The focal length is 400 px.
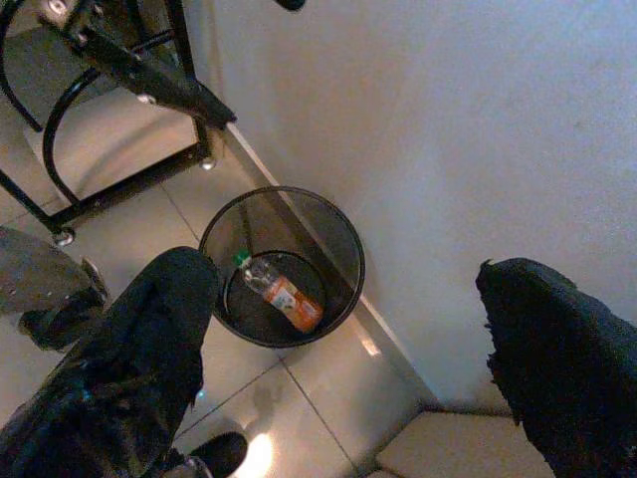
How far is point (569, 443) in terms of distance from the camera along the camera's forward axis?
0.070m

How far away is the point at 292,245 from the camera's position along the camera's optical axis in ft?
2.556

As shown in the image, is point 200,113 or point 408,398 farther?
point 408,398

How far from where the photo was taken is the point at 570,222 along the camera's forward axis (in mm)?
313

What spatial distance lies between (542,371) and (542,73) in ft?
0.858

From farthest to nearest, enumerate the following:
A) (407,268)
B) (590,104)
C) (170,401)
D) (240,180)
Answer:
1. (240,180)
2. (407,268)
3. (590,104)
4. (170,401)

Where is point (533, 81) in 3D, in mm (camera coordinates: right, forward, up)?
(150, 281, 109)

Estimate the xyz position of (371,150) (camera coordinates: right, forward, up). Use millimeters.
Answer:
(64, 490, 105)

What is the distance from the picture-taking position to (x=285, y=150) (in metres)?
0.706

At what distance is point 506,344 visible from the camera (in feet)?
0.299

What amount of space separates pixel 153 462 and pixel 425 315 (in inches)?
21.46

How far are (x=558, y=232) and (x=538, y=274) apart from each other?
0.940ft

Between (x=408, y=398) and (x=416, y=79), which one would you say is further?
(x=408, y=398)

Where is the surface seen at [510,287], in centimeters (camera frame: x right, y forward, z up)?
(4.2, 8.9, -1.1)

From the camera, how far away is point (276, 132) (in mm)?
698

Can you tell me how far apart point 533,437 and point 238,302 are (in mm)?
711

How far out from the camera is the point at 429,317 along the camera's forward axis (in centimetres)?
57.4

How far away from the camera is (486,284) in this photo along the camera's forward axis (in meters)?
0.099

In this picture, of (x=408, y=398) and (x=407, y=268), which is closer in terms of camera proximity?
(x=407, y=268)

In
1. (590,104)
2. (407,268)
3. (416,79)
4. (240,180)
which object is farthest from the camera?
(240,180)

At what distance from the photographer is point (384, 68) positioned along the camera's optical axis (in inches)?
15.68

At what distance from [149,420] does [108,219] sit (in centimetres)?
92.0

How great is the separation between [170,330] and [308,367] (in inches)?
28.22
